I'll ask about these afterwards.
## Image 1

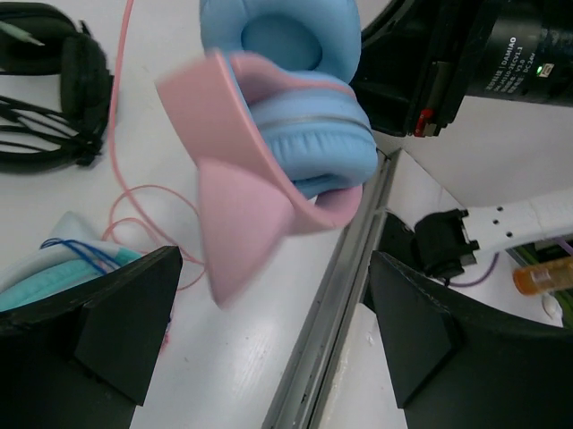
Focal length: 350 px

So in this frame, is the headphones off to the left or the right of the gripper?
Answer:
left
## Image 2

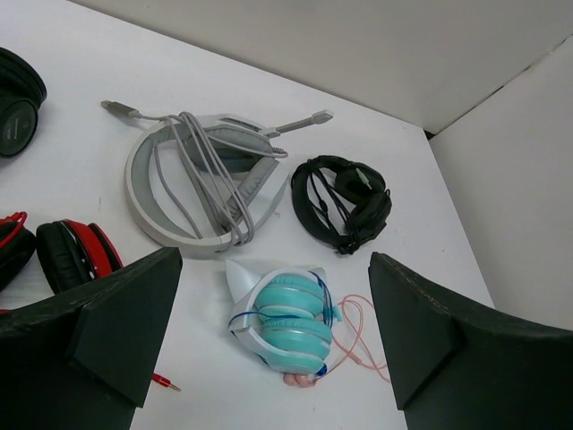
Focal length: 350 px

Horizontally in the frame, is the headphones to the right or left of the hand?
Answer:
left
